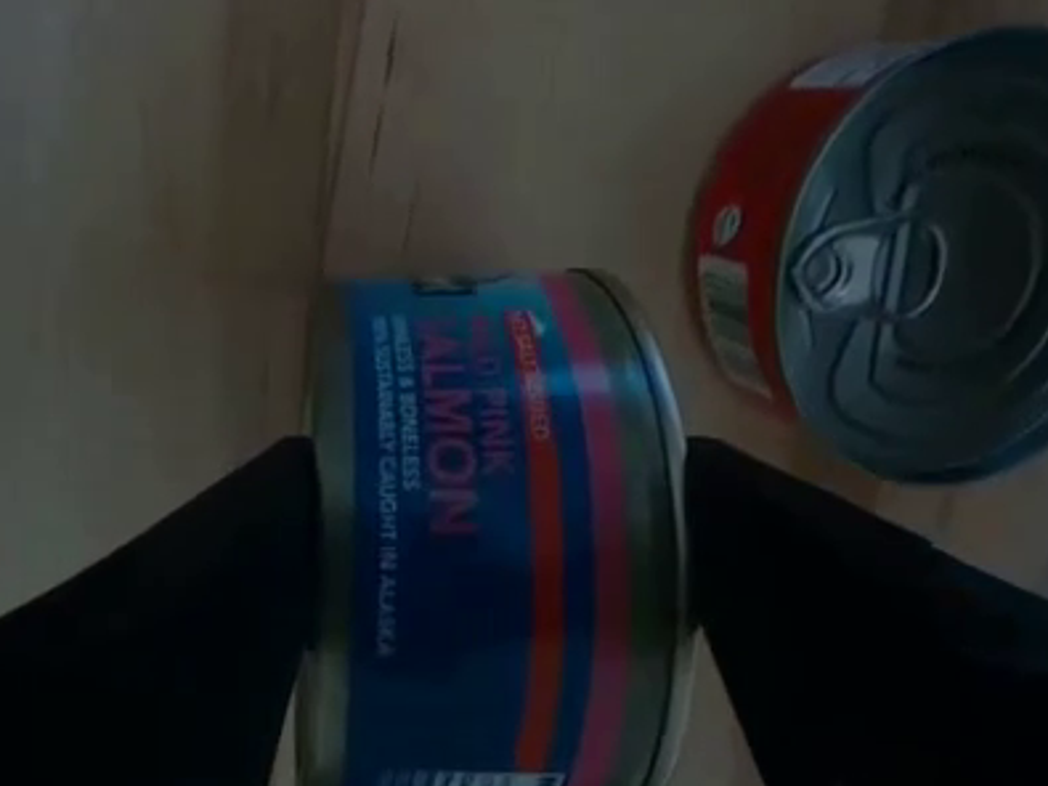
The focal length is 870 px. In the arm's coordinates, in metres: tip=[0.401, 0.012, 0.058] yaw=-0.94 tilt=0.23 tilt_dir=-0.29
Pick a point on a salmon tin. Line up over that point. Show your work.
Salmon tin: at (489, 511)
Where the gripper would land: (502, 476)
Error right in the picture: about -0.004 m
Error up in the picture: about 0.001 m
Picture right, in the arm's axes = (cos(yaw), sin(yaw)) = (cos(-0.94), sin(-0.94)) = (0.590, -0.808)
Picture up, in the arm's axes = (-sin(yaw), cos(yaw)) = (0.808, 0.590)
Move = error right * picture right + error up * picture up = -0.004 * (0.590, -0.808) + 0.001 * (0.808, 0.590) = (-0.002, 0.004) m
Goal = tip + move = (0.401, 0.012) + (-0.002, 0.004) = (0.399, 0.016) m
Length of the move = sqrt((-0.002)^2 + 0.004^2) = 0.004 m
Already lined up (within 0.02 m)? 0.004 < 0.02, so yes
